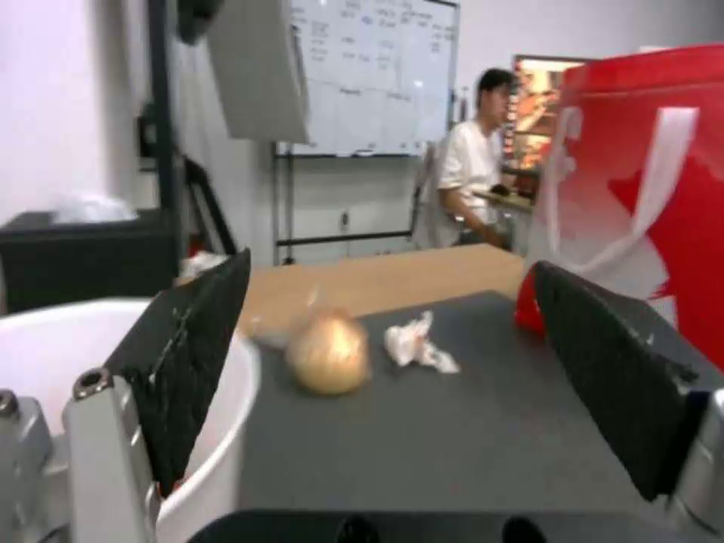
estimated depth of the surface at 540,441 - 35.1 centimeters
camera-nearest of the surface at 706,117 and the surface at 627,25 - the surface at 706,117
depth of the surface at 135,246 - 50.5 centimeters
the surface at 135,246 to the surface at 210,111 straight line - 232.8 centimeters
